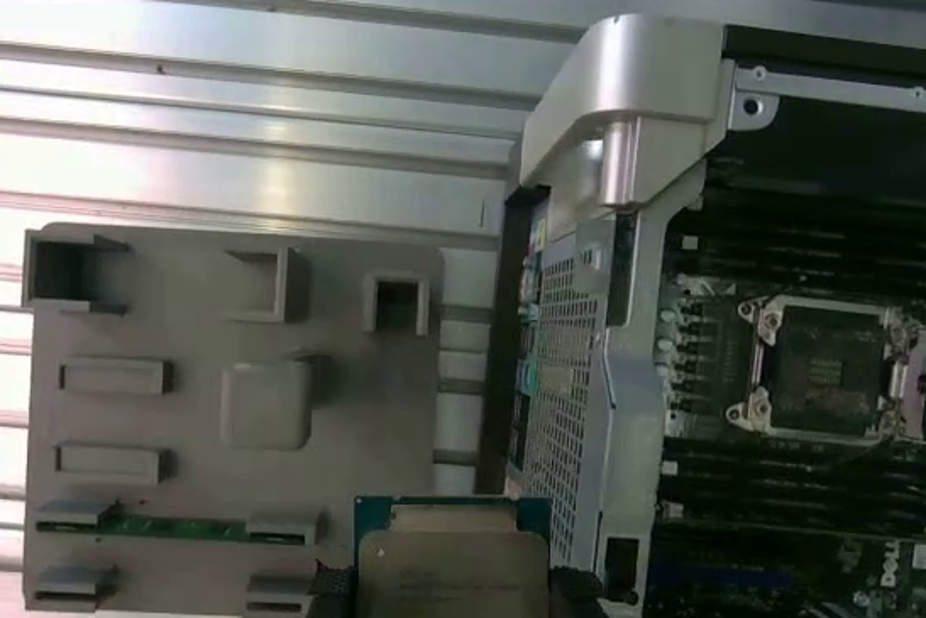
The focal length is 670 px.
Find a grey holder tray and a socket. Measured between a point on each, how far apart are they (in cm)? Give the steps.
Grey holder tray: pixel (192, 331), depth ≈ 35.7 cm
Socket: pixel (818, 366), depth ≈ 35.6 cm
Offset across the image ≈ 33.6 cm
Depth offset = 35.7 - 35.6 = 0.1 cm
Total distance = √(offset across the image² + depth offset²) = √(33.6² + 0.1²) = 33.6 cm
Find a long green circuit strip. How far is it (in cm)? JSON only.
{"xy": [159, 525], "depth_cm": 35.1}
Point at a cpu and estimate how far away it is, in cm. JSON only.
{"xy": [452, 617], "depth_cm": 14.9}
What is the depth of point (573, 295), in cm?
26.2
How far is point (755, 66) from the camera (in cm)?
20.3
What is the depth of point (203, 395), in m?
0.359
